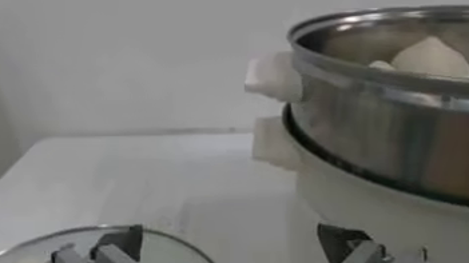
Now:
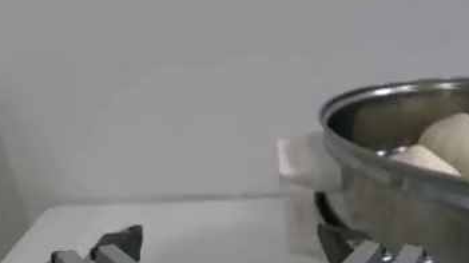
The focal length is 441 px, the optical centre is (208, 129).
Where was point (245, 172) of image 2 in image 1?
[229, 108]
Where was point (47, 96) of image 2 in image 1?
[36, 29]
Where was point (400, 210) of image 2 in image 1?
[350, 110]
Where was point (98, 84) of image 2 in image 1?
[85, 18]
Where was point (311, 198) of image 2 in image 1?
[281, 116]
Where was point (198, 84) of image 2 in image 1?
[184, 19]
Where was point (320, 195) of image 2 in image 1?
[288, 112]
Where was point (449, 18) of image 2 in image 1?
out of view
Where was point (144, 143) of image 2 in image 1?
[132, 77]
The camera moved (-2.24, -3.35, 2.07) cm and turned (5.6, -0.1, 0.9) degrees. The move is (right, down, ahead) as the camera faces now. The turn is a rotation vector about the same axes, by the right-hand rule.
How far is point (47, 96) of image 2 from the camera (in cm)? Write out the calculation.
In image 1: (36, 29)
Lens distortion: small
Without the rotation = (36, 29) rotated by (-5.6, 0.1, -0.9) degrees = (39, 76)
Disparity in y = 76 - 96 = -20 px
Pixels from centre = 76 - 129 = -53 px
Depth = (focal length · move down - pixels from centre · move ahead) / disparity = (441 · (-3.35) - (-53) · 2.07) / (-20) = (-1477.35 - (-109.71)) / (-20) = -1367.64 / (-20) = 68.4 cm
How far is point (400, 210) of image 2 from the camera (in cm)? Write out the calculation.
In image 1: (350, 110)
Lens distortion: small
Without the rotation = (350, 110) rotated by (-5.6, 0.1, -0.9) degrees = (351, 151)
Disparity in y = 151 - 210 = -59 px
Pixels from centre = 151 - 129 = 22 px
Depth = (focal length · move down - pixels from centre · move ahead) / disparity = (441 · (-3.35) - 22 · 2.07) / (-59) = (-1477.35 - 45.54) / (-59) = -1522.89 / (-59) = 25.8 cm
